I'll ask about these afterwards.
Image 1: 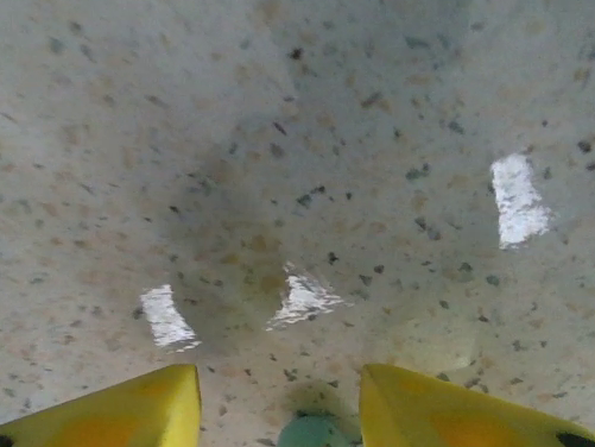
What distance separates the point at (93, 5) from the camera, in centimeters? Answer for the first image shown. 6.9 centimetres
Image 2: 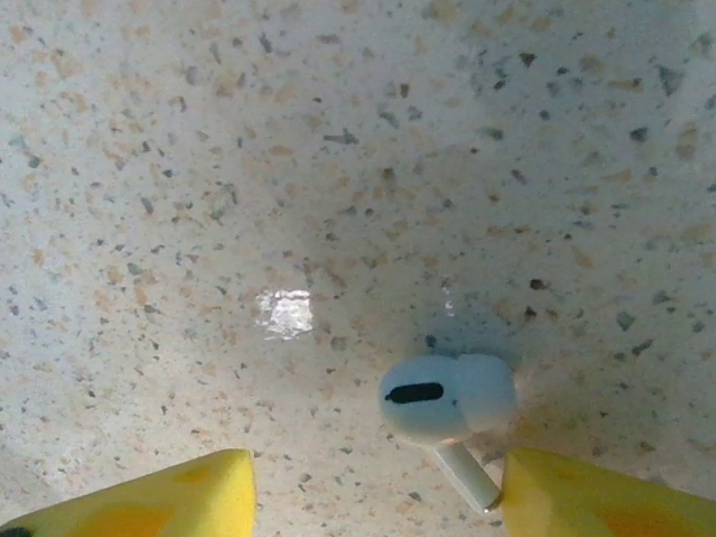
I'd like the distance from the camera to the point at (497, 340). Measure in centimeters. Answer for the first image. 8.7 centimetres
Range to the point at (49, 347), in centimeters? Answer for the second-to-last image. 10.3 centimetres
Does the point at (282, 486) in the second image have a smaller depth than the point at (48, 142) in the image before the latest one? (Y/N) N
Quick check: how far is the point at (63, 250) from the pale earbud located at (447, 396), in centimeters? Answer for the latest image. 8.6 centimetres
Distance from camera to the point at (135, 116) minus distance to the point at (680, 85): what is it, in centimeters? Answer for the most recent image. 2.7 centimetres
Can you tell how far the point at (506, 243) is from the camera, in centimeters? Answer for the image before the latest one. 7.9 centimetres
